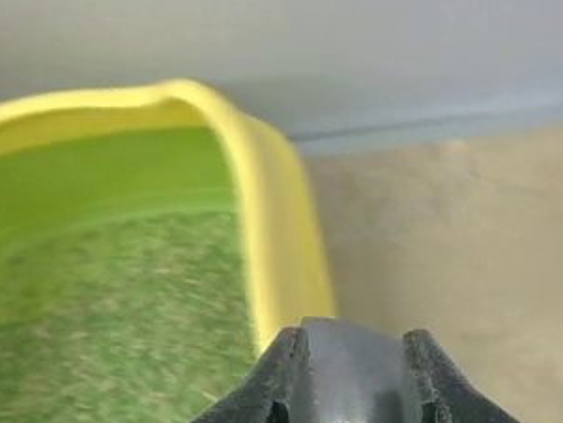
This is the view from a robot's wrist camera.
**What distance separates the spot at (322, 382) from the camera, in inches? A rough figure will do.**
5

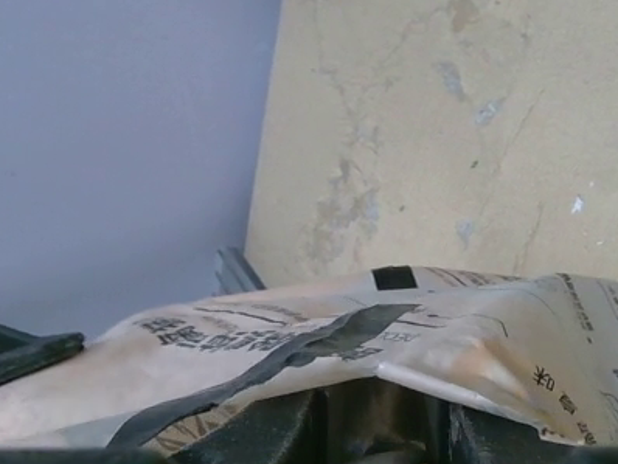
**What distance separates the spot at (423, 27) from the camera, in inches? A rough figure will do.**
16

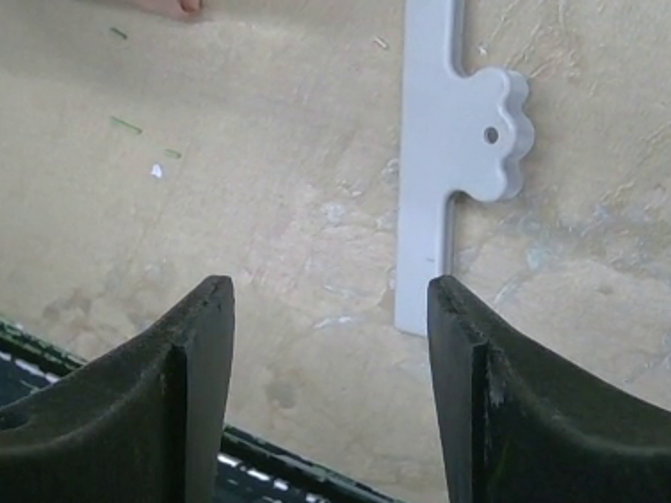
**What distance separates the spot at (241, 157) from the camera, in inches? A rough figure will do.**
11

